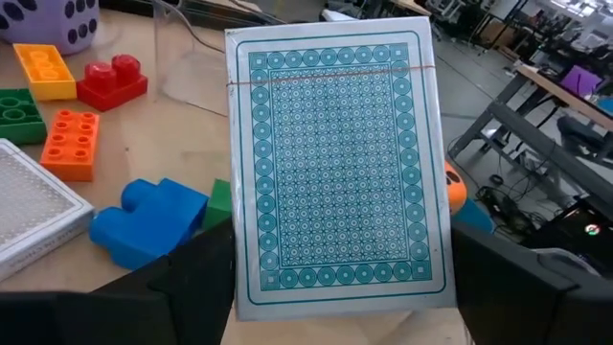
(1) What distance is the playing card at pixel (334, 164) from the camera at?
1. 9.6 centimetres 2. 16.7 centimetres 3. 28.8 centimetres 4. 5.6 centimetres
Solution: 1
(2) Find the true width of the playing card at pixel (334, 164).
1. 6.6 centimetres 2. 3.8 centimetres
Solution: 1
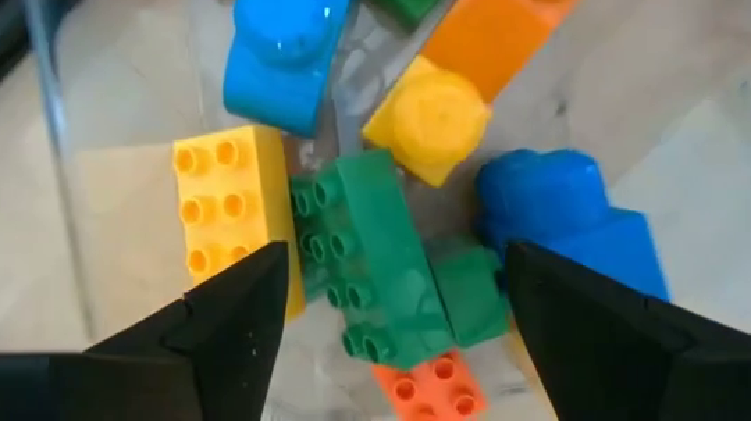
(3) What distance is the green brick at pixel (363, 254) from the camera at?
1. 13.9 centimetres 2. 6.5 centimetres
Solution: 1
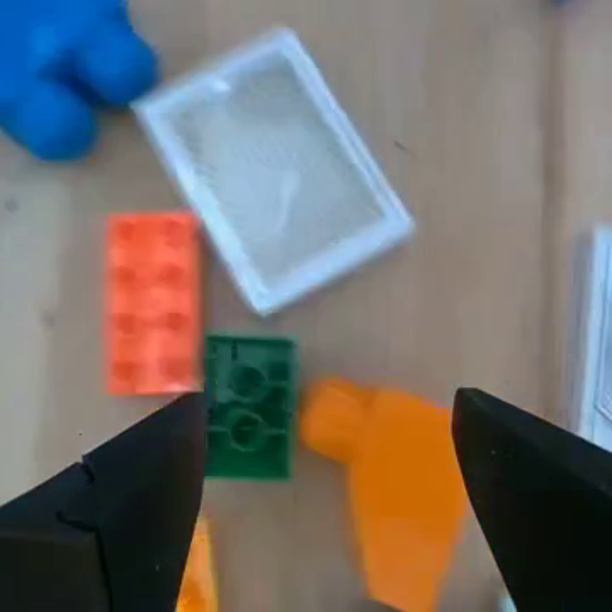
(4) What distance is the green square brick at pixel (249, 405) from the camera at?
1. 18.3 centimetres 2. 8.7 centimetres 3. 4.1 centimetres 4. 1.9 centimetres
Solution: 1
